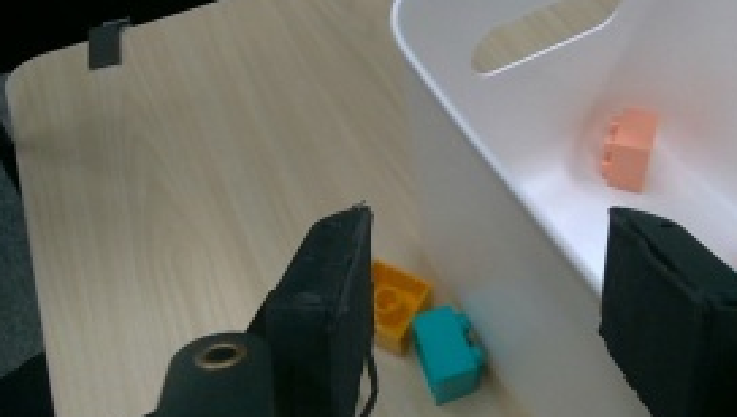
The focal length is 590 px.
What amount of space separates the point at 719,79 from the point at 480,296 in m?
0.17

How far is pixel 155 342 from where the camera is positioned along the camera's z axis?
0.980 feet

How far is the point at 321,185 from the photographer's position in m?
0.35

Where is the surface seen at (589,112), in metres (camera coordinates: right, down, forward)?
(0.122, -0.053, 0.314)

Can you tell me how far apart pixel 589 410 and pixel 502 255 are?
0.05 m

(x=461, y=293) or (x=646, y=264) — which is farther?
(x=461, y=293)

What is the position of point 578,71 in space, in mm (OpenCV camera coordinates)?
(106, -69, 287)

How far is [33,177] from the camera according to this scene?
37.1 cm

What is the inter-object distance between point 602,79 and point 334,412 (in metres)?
0.28

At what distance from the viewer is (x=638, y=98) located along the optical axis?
31.2 centimetres

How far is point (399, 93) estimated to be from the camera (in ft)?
1.26

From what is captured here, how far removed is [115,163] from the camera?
372 millimetres

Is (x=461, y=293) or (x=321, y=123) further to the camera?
(x=321, y=123)

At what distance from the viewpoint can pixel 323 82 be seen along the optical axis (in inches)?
15.61

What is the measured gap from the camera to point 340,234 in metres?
0.09

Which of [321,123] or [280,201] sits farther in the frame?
[321,123]

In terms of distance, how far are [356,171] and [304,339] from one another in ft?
0.92

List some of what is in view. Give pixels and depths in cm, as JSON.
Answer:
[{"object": "salmon brick", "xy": [632, 147], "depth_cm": 29.1}]
